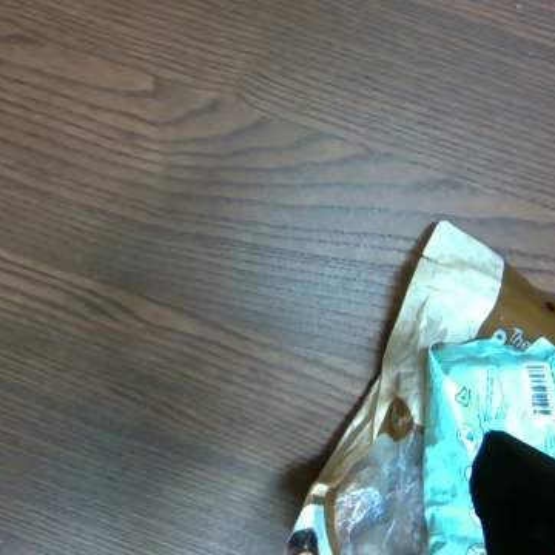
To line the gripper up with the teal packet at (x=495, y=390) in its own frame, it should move 5.2 inches to the right and 3.1 inches down.
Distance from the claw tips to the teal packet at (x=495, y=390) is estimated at 7.7 inches.
